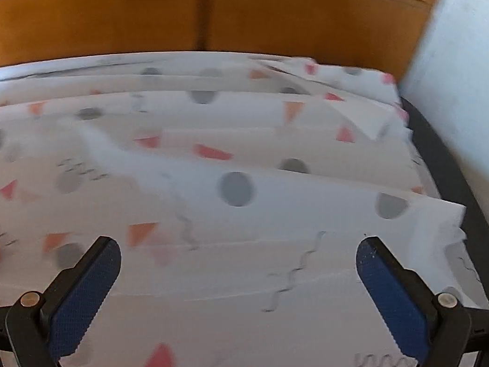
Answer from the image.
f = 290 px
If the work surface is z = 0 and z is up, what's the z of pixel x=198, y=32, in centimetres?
5.0 centimetres.
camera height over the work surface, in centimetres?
22.7 centimetres.
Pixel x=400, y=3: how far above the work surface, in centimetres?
14.2 centimetres.
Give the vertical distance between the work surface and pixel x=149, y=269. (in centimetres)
0.0 centimetres.
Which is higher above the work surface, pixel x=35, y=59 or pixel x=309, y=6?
Pixel x=309, y=6.
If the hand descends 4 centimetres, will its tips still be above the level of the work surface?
Yes.
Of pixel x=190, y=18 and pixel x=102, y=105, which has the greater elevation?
Pixel x=190, y=18.
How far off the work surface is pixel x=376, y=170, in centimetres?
0.0 centimetres.
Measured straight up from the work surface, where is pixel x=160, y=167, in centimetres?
1.7 centimetres.
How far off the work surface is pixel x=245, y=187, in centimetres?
2.7 centimetres.
